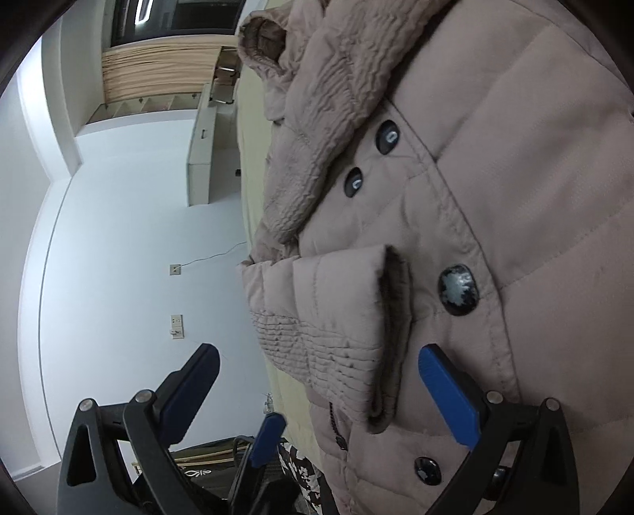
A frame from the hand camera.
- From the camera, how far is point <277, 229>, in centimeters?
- Its depth is about 29.0 centimeters.
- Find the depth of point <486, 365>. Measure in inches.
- Depth: 3.3 inches.
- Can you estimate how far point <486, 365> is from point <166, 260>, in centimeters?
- Straight line: 184.1 centimeters.
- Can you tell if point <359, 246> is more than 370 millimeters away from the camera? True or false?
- false
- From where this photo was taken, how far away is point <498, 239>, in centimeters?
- Somewhere near 8.0 centimeters.
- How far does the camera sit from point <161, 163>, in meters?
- Point <161, 163> sits about 1.706 meters away.
